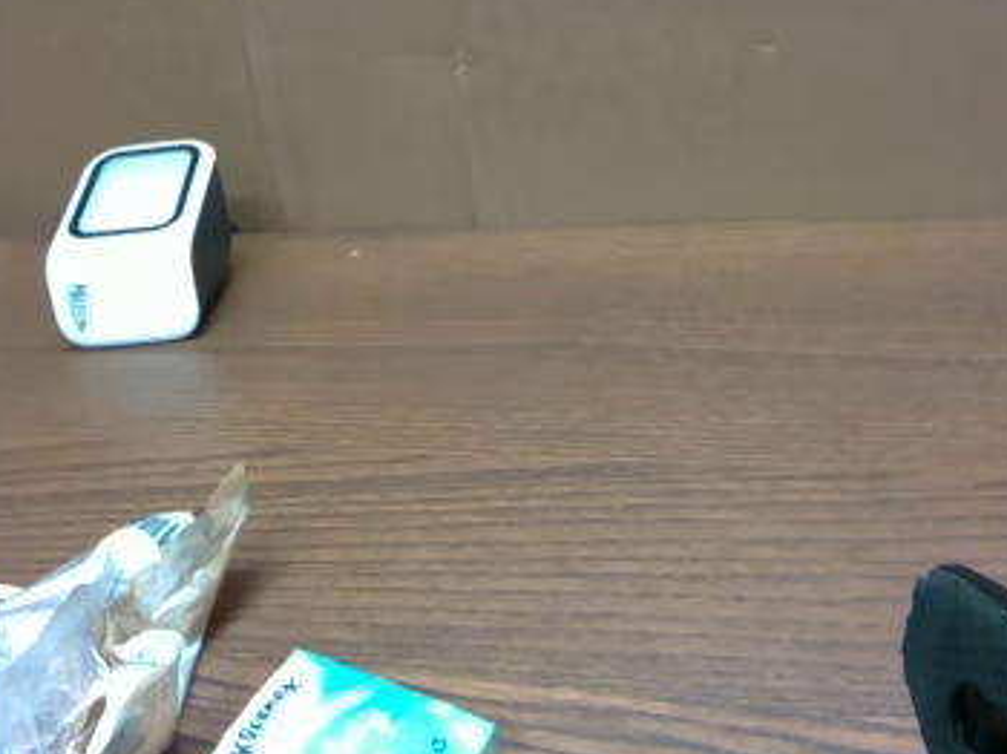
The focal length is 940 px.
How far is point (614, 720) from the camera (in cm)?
29.0
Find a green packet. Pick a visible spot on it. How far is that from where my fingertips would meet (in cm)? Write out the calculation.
Where the fingertips would meet: pixel (461, 609), depth ≈ 9.5 cm
Green packet: pixel (335, 729), depth ≈ 26.5 cm
Ahead = object depth - fingertip depth = 26.5 - 9.5 = 17.0 cm
Right of the fingertips ≈ -3.6 cm
Down from the fingertips ≈ 9.7 cm
Distance = √(ahead² + right² + down²) = √(17.0² + (-3.6)² + 9.7²) = 19.9 cm
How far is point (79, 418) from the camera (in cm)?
49.3
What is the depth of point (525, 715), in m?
0.296
